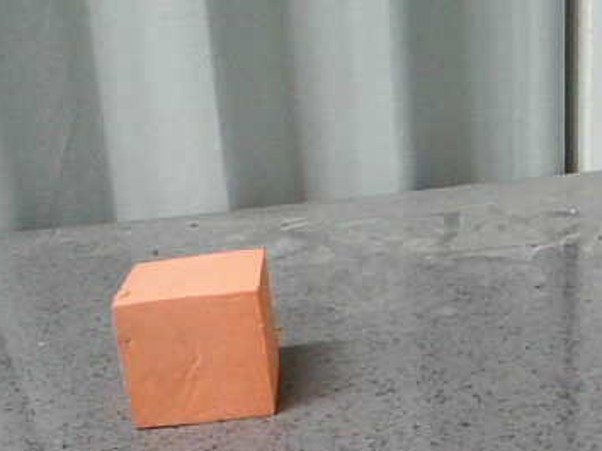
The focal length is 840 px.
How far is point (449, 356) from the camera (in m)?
0.410
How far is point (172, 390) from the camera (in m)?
0.362
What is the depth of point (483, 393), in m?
0.371
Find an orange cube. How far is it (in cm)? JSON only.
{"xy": [198, 339], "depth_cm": 35.4}
